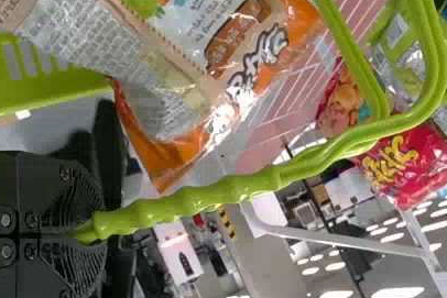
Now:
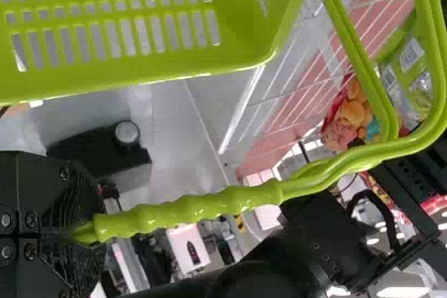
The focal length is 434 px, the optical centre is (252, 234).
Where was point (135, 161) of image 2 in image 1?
[127, 169]
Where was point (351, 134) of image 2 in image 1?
[344, 118]
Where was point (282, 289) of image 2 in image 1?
moved
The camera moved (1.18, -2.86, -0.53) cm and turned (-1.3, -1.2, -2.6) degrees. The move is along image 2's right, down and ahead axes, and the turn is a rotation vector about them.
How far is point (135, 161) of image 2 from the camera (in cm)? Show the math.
In image 1: (127, 169)
Lens distortion: small
Without the rotation = (127, 169) rotated by (1.3, 1.2, 2.6) degrees = (140, 154)
Shift in y = 154 − 161 = -7 px, too small to triangulate
Estimated depth ≈ 258.4 cm
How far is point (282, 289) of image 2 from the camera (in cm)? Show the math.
In image 1: it moved, so can't triangulate
Estimated depth ≈ 31.4 cm
